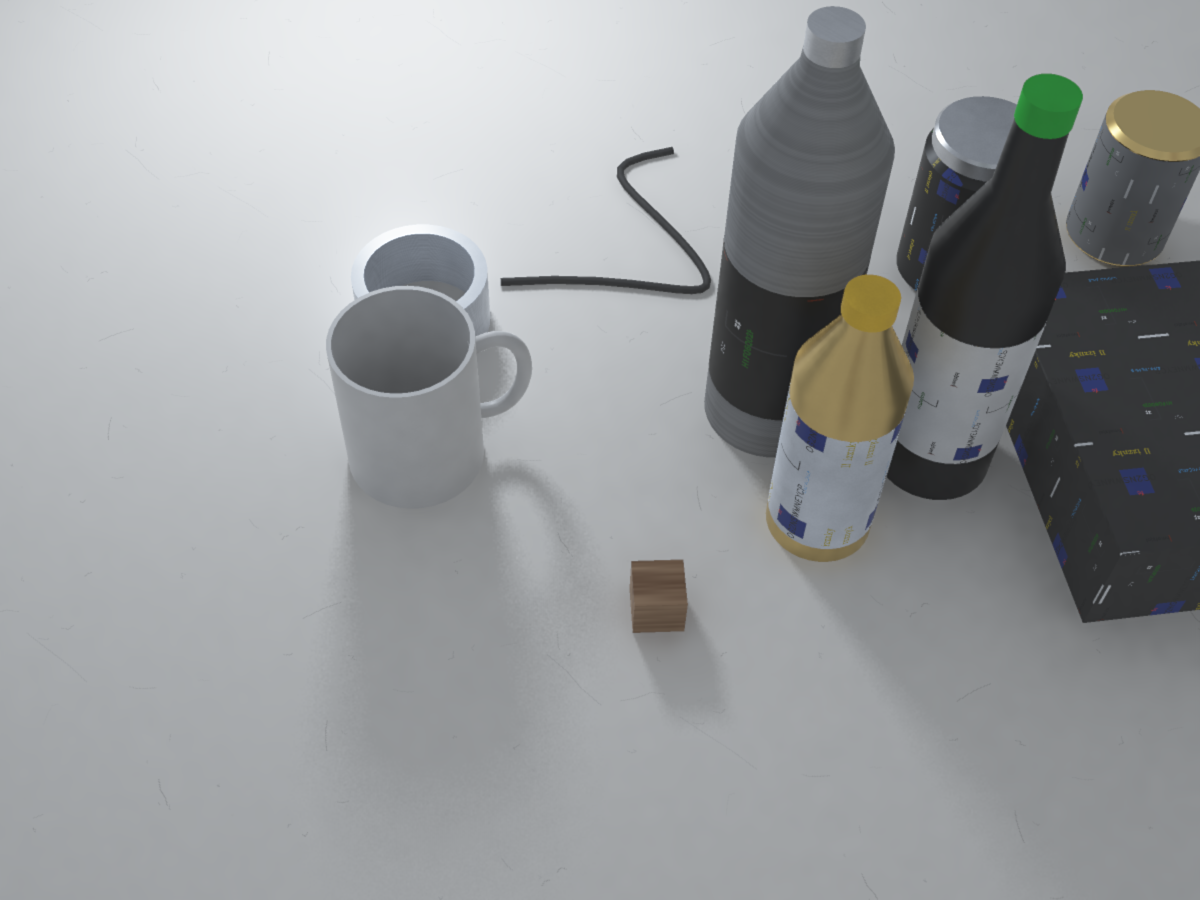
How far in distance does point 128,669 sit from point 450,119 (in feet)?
1.716

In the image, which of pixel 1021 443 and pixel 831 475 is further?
pixel 1021 443

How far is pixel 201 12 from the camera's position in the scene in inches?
48.56

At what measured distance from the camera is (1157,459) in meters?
0.864

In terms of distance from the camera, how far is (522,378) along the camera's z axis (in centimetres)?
92.3

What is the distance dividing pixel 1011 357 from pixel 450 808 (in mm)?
409

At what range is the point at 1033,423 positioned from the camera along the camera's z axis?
92.8 centimetres

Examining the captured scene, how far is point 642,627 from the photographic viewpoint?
869mm

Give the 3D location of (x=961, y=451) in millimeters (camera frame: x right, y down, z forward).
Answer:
(225, 1, 896)

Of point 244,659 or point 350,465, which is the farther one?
point 350,465

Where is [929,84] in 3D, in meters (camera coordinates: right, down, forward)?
(0.273, -0.303, 1.193)

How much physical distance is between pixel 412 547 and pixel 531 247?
0.904 feet

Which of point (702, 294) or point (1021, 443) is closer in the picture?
point (1021, 443)

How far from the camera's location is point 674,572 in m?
0.863

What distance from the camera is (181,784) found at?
2.657 ft

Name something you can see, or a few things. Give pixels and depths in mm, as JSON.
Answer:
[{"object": "bottle", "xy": [985, 303], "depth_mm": 792}, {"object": "can", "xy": [1136, 178], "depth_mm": 1002}]

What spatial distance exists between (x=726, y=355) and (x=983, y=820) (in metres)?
0.315

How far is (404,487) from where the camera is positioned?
908 millimetres
